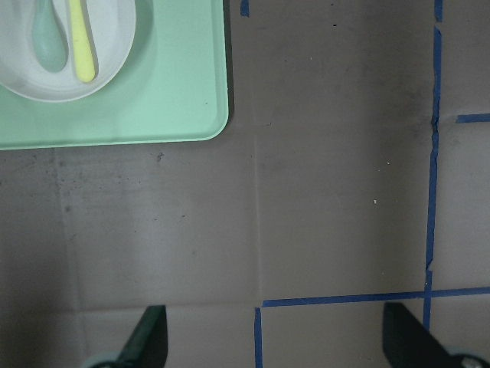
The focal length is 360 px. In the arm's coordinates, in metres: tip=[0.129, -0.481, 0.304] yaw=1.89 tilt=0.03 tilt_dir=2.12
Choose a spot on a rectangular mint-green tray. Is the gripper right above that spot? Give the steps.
Rectangular mint-green tray: pixel (167, 96)
Spot straight below the gripper: (251, 206)
Error right in the image ≈ -0.101 m
Error up in the image ≈ 0.142 m
Image right, in the arm's axes = (cos(yaw), sin(yaw)) = (cos(1.89), sin(1.89)) = (-0.314, 0.949)
Image up, in the arm's axes = (-sin(yaw), cos(yaw)) = (-0.949, -0.314)
Move = error right · image right + error up · image up = -0.101 · (-0.314, 0.949) + 0.142 · (-0.949, -0.314) = (-0.103, -0.140) m
Target = tip + move = (0.129, -0.481) + (-0.103, -0.140) = (0.026, -0.621) m
Length of the move = √((-0.103)² + (-0.140)²) = 0.174 m
Lined up (within 0.02 m)? 0.174 ≥ 0.02, so no
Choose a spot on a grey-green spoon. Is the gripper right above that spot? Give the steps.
Grey-green spoon: pixel (50, 41)
Spot straight below the gripper: (251, 206)
Error right in the image ≈ -0.236 m
Error up in the image ≈ 0.207 m
Image right, in the arm's axes = (cos(yaw), sin(yaw)) = (cos(1.89), sin(1.89)) = (-0.314, 0.949)
Image up, in the arm's axes = (-sin(yaw), cos(yaw)) = (-0.949, -0.314)
Move = error right · image right + error up · image up = -0.236 · (-0.314, 0.949) + 0.207 · (-0.949, -0.314) = (-0.122, -0.289) m
Target = tip + move = (0.129, -0.481) + (-0.122, -0.289) = (0.007, -0.770) m
Length of the move = √((-0.122)² + (-0.289)²) = 0.314 m
Lined up (within 0.02 m)? 0.314 ≥ 0.02, so no
